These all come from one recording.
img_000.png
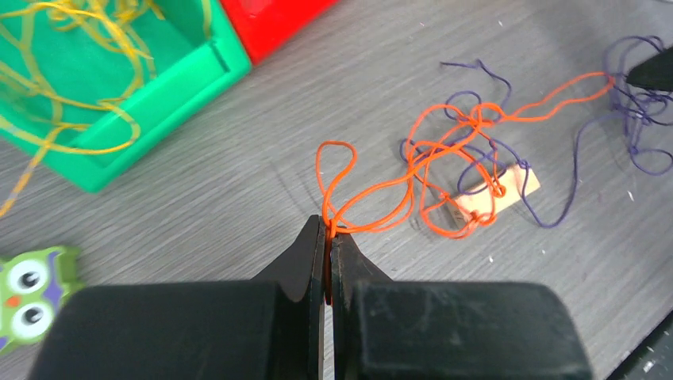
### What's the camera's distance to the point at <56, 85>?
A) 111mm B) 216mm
B

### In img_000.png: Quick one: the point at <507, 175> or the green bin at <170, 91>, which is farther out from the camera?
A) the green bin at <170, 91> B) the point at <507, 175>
B

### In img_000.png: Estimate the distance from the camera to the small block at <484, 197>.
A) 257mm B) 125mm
A

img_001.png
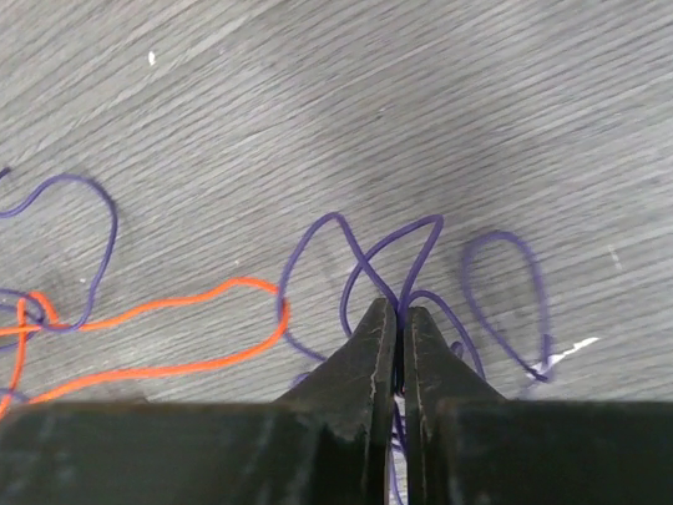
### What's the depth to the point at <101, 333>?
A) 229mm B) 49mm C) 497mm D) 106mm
A

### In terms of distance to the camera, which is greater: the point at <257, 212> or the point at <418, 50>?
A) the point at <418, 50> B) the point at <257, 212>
B

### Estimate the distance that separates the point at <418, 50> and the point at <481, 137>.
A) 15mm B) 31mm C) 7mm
B

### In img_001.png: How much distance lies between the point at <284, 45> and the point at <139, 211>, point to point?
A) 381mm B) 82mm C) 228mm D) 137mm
B

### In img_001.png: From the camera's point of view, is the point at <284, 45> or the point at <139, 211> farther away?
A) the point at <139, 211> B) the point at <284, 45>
A

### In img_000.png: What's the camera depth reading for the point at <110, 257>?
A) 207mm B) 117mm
A

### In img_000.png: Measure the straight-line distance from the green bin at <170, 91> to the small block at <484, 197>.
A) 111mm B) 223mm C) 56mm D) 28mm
B

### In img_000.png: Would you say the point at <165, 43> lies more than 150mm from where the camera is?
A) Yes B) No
A

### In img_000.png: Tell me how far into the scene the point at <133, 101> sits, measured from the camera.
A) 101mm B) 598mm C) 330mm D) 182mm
D

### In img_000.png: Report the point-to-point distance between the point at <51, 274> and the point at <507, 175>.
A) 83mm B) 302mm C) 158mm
B

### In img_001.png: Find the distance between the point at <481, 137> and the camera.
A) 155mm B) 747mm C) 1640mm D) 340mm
A

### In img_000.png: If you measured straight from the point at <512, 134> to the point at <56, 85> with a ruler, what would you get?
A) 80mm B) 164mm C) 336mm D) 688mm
C

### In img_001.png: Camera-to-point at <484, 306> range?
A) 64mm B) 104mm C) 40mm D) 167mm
D

